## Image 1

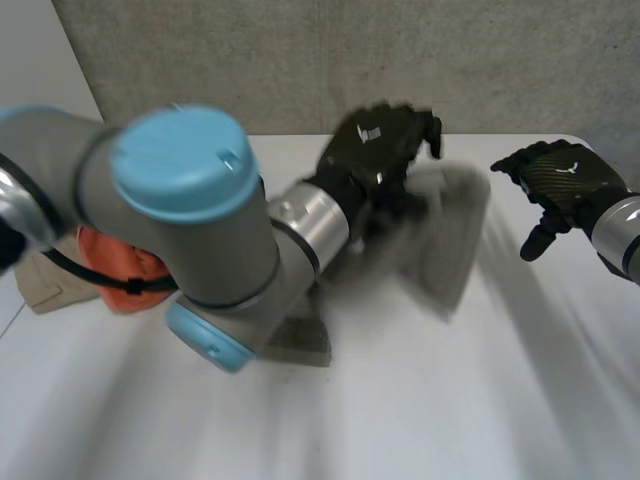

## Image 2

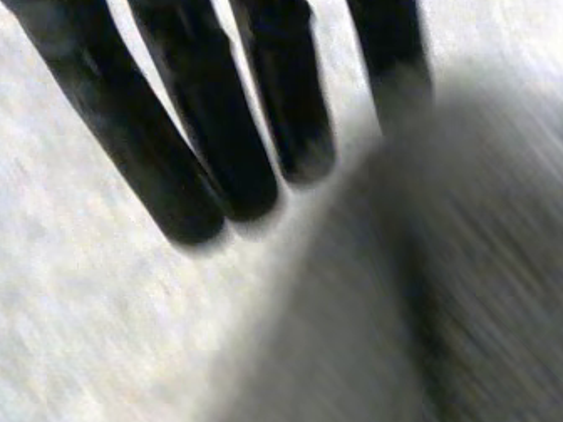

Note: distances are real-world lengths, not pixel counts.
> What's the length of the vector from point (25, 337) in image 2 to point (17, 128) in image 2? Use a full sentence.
The segment joining point (25, 337) in image 2 and point (17, 128) in image 2 has a length of 196 mm.
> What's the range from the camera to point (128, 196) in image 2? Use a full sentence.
Measured from the camera, point (128, 196) in image 2 is 714 mm away.
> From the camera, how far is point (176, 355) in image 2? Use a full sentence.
Point (176, 355) in image 2 sits 707 mm from the camera.
